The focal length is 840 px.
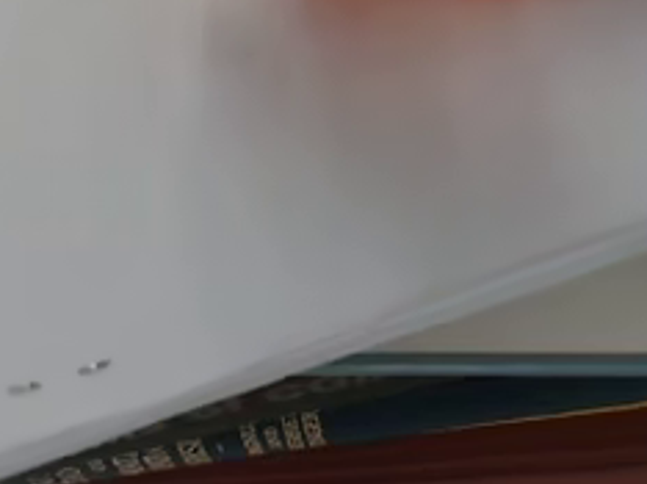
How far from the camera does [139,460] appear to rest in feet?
0.687

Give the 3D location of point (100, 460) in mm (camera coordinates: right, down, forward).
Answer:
(-55, 54, 207)

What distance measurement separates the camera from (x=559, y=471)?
21.5 cm

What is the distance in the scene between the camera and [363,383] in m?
0.193

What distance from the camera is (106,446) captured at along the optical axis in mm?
202

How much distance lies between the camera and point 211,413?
19.6 centimetres

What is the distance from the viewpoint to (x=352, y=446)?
0.222m

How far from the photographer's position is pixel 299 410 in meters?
0.199

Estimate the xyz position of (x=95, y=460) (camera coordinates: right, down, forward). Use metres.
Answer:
(-0.056, 0.054, 0.206)

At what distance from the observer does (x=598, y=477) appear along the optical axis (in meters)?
0.214

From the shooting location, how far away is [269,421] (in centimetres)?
20.2

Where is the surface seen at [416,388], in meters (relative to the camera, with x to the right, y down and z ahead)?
(0.022, 0.034, 0.199)
